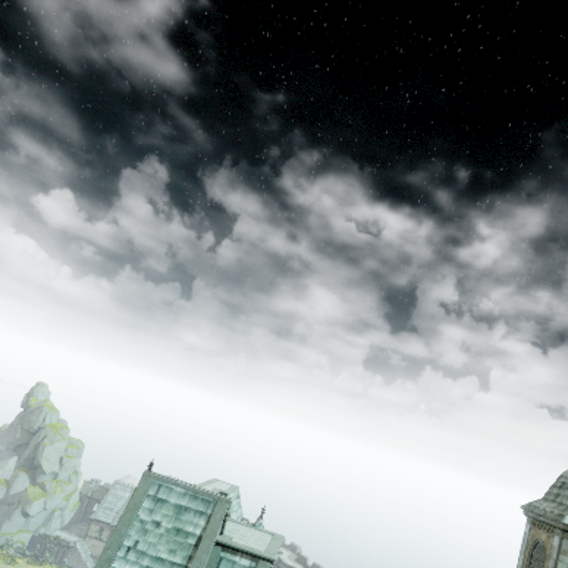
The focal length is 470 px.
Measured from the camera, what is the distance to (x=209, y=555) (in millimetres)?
24833

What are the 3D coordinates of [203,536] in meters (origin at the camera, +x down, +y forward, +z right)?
(14.60, 25.43, -4.53)

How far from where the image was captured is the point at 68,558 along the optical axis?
74.3m

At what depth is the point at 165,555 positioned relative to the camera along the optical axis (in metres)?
24.8

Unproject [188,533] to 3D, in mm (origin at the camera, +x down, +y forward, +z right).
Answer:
(14511, 25665, -5388)

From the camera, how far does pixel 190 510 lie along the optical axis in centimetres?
2650

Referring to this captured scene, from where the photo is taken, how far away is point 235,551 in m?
26.2

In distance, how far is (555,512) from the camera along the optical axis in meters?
25.0

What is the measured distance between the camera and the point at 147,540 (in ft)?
83.2

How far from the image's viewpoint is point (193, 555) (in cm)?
2487

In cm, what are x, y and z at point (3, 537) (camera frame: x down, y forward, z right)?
(4160, 7457, -4470)

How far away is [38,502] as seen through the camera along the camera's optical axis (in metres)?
77.7
